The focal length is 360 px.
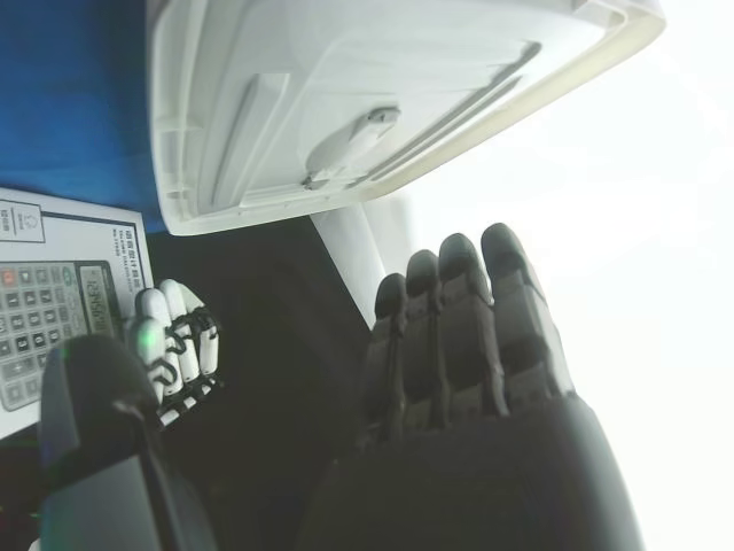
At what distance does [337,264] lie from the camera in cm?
50.6
